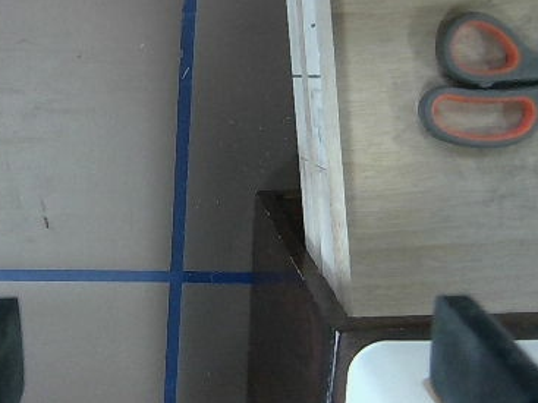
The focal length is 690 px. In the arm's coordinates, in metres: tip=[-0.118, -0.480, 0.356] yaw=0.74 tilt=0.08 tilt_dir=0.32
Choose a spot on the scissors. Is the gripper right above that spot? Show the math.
Scissors: at (519, 85)
Going straight down, the gripper lands at: (170, 75)
Offset right in the picture: about 0.202 m
Offset up in the picture: about 0.005 m
Picture right, in the arm's axes = (cos(yaw), sin(yaw)) = (cos(0.74), sin(0.74)) = (0.738, 0.674)
Picture up, in the arm's axes = (-sin(yaw), cos(yaw)) = (-0.674, 0.738)
Move = offset right * picture right + offset up * picture up = 0.202 * (0.738, 0.674) + 0.005 * (-0.674, 0.738) = (0.146, 0.140) m
Target = tip + move = (-0.118, -0.480) + (0.146, 0.140) = (0.028, -0.340) m
Length of the move = sqrt(0.146^2 + 0.140^2) = 0.202 m
Lined up (within 0.02 m)? 0.202 >= 0.02, so no
